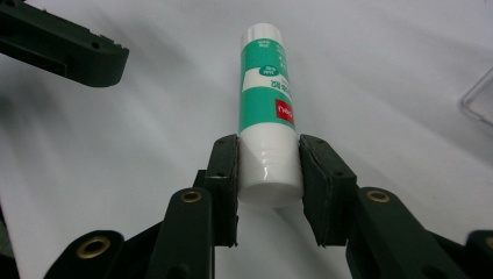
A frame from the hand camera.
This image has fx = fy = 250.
Q1. The glue stick @ (269, 176) — how wide is it in reality? Don't use digits.
A1. two centimetres

Q2. Camera-to-glue stick @ (269, 176) range? Don't use digits.
A2. eight centimetres

